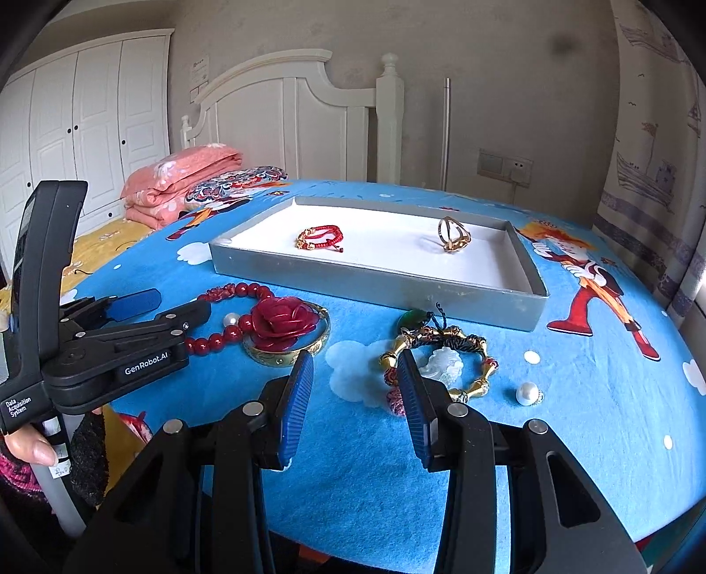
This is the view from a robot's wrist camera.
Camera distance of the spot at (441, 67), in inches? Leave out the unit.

24.2

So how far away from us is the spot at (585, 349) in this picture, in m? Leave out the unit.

0.153

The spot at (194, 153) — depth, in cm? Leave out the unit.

95.8

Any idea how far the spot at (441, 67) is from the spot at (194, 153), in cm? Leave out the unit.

105.8

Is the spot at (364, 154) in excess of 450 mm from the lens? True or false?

true

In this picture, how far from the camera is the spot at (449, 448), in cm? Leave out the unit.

6.4

